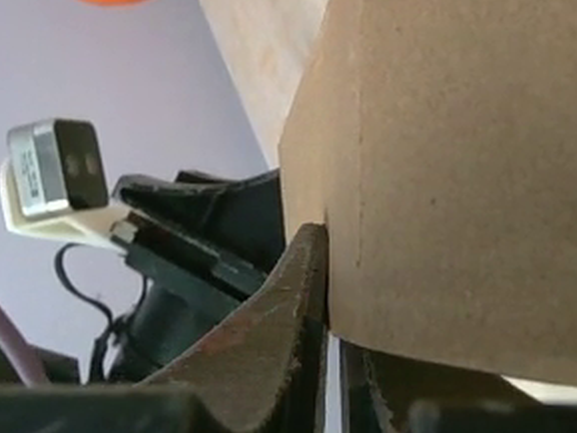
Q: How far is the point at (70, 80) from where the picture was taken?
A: It's roughly 77.7 centimetres from the lens.
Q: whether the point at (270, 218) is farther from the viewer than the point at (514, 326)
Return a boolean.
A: True
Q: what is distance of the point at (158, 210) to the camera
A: 31.6 centimetres or so.
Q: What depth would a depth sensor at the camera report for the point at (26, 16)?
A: About 77.5 centimetres from the camera.
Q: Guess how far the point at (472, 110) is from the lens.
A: Somewhere near 8.2 centimetres.
